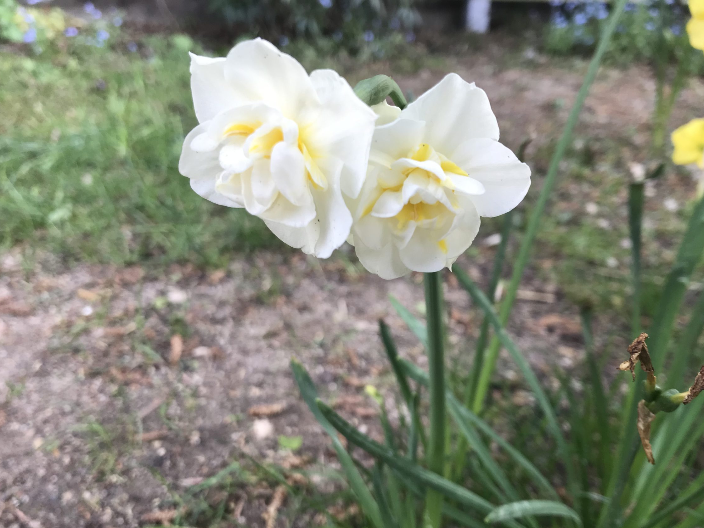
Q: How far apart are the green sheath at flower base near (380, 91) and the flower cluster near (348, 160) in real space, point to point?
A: about 19 millimetres
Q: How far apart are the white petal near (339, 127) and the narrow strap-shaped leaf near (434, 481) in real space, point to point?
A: about 122 millimetres
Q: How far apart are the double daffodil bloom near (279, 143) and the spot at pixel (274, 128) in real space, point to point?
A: about 4 millimetres
